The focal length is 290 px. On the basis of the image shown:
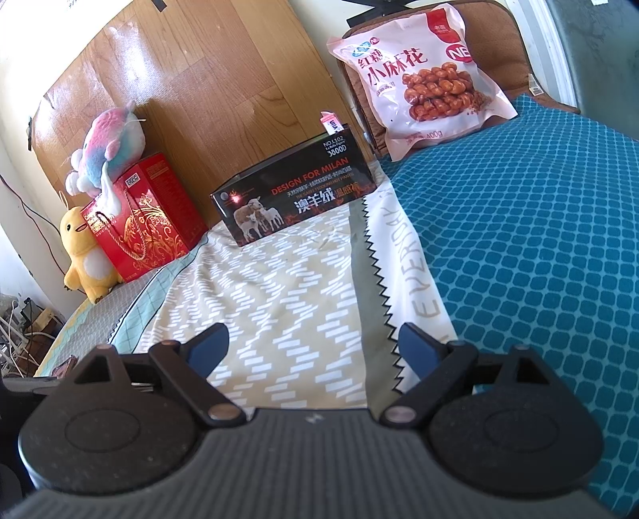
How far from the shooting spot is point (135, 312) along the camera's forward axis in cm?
37.1

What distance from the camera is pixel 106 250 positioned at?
52.8cm

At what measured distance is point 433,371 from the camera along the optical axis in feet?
0.235

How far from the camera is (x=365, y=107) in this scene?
1.528 feet

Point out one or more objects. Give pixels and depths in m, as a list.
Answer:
- black open-topped box (295,196): 0.361 m
- red biscuit gift box (139,223): 0.494 m
- pastel plush (107,147): 0.388 m
- blue patterned mat (538,239): 0.155 m
- small pink packet (331,121): 0.409 m
- yellow duck plush (86,260): 0.519 m

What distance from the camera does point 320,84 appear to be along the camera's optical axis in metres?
0.449

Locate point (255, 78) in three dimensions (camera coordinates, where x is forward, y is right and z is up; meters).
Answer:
(0.443, -0.097, 0.303)

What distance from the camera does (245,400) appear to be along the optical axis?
168 mm

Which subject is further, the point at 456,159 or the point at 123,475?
the point at 456,159

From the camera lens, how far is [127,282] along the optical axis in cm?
56.6

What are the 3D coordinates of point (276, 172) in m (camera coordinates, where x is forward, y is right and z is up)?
(0.349, -0.042, 0.099)

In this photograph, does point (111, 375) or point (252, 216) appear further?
point (252, 216)

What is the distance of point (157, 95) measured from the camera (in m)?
0.464

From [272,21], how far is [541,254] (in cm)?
50.4

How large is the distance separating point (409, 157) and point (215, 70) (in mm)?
368

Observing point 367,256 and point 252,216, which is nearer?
point 367,256

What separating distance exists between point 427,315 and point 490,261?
57 mm

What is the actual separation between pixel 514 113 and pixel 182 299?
1.767 feet
